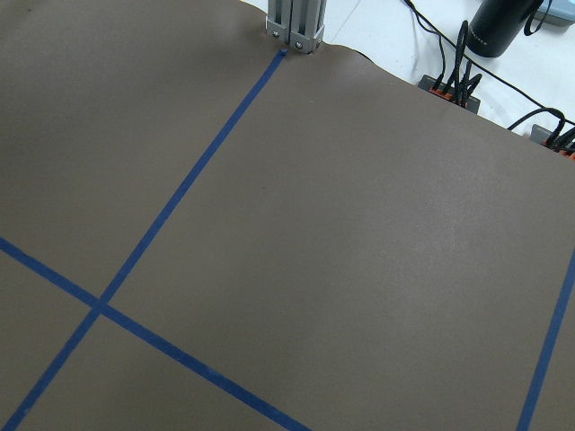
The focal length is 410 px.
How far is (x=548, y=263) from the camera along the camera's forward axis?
1.417 feet

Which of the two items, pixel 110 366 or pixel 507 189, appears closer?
pixel 110 366

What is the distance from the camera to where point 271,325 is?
1.295 ft

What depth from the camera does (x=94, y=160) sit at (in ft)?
1.474

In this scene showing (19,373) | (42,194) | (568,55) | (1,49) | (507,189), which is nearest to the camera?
(19,373)

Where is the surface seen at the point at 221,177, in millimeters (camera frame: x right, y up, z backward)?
(-72, 40, -449)

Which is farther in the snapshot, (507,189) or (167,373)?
(507,189)

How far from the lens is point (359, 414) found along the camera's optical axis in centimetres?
37.0

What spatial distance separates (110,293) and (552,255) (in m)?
0.452

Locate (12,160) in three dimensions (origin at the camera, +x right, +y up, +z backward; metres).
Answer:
(-0.296, 0.058, -0.444)

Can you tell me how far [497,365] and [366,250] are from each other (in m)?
0.162

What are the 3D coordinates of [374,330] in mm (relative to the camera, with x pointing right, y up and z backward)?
(83, -112, -398)

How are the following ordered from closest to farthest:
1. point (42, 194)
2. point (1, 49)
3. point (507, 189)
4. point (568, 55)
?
1. point (42, 194)
2. point (507, 189)
3. point (1, 49)
4. point (568, 55)

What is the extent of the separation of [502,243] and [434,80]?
29.9 centimetres

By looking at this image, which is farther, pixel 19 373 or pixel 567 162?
pixel 567 162

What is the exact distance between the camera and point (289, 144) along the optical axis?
1.538ft

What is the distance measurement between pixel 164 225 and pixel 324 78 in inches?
10.17

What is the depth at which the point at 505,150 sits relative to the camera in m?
0.481

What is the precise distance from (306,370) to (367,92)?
0.324 m

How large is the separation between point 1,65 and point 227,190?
1.043 ft

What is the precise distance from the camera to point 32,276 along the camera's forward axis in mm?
401

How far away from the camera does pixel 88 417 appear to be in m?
0.358

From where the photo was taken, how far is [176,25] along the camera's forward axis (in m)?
0.524
